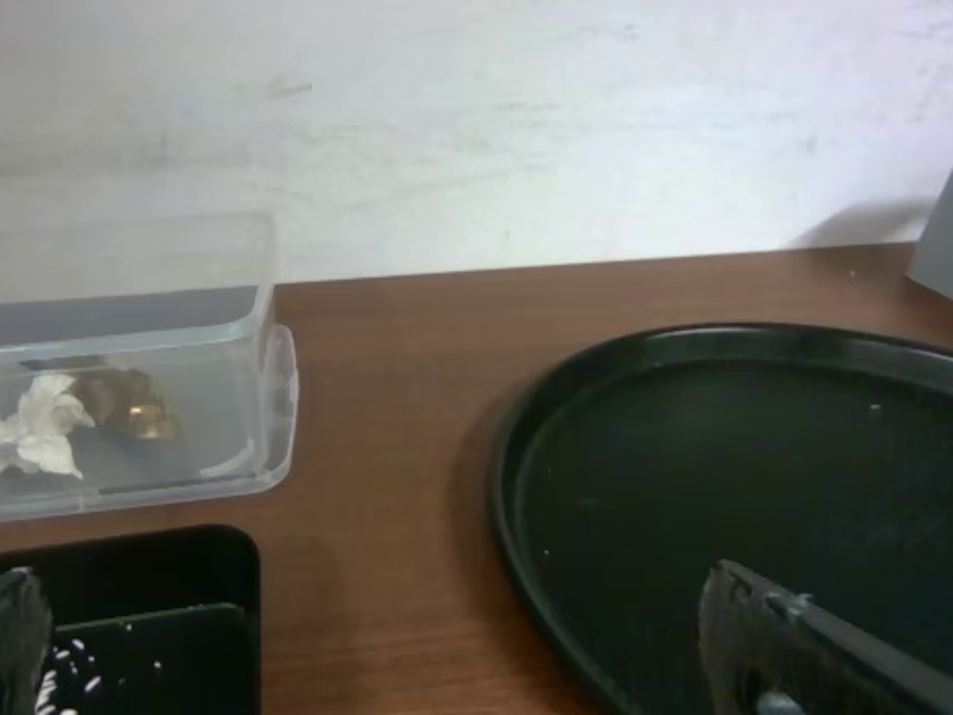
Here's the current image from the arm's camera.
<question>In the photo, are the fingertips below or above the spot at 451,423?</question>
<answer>below</answer>
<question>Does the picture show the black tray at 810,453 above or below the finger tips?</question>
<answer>above</answer>
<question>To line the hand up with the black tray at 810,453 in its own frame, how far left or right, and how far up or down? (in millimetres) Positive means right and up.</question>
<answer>(241, -136)</answer>
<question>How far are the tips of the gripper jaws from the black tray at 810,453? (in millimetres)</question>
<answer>368</answer>
